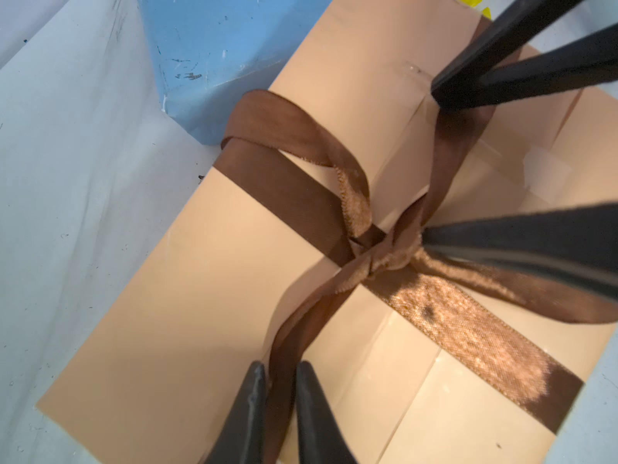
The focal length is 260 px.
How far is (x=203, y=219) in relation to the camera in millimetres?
98

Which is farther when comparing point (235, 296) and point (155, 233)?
point (155, 233)

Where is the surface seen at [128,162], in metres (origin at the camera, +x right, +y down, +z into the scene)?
(-0.177, -0.063, 0.237)

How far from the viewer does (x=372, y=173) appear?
0.11m

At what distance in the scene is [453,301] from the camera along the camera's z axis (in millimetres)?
103

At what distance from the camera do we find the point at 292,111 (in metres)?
0.11

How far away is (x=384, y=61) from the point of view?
0.11 m

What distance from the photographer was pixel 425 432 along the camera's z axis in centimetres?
9.7

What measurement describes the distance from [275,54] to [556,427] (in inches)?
8.60

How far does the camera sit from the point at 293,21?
0.17 metres

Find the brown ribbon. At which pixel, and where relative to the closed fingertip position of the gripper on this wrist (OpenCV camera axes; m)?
[280, 189], offset (-0.002, -0.065, 0.007)

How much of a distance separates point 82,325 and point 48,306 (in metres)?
0.04

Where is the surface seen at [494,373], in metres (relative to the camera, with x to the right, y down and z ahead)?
(0.066, 0.048, 0.101)

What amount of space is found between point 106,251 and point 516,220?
0.950ft

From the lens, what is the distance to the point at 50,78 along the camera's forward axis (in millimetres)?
241

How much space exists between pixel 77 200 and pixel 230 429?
0.901 ft

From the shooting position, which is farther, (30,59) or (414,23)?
(30,59)

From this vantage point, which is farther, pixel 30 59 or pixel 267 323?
pixel 30 59
